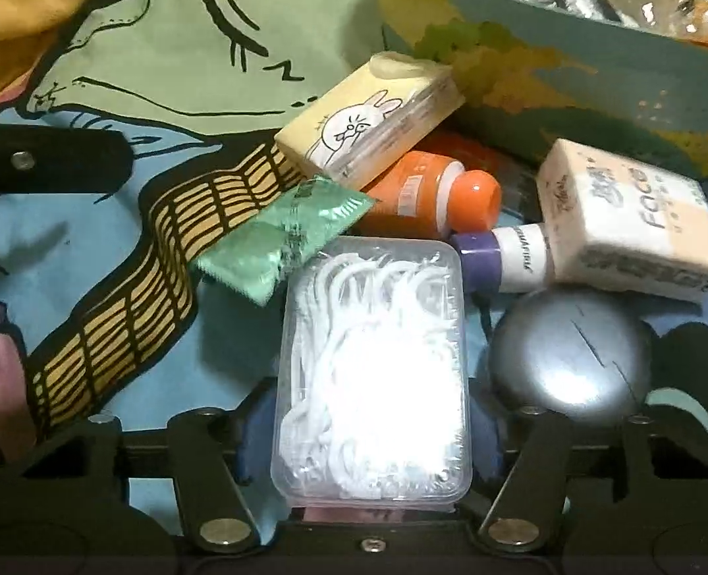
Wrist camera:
From the camera, the spot at (634, 77) is more distant than the spot at (436, 358) by 30 millimeters.
Between the spot at (10, 370) and the spot at (658, 396), the one that comes first in depth is the spot at (658, 396).
The estimated distance from the spot at (5, 30) to the spot at (298, 415) is 403 millimeters.
Looking at the spot at (622, 54) and the spot at (298, 415), the one further back is the spot at (622, 54).
Relative to the camera, the spot at (5, 30) sits at a depth of 287 millimeters.
The spot at (634, 77) and the spot at (10, 370) sit about 313 millimeters from each other.
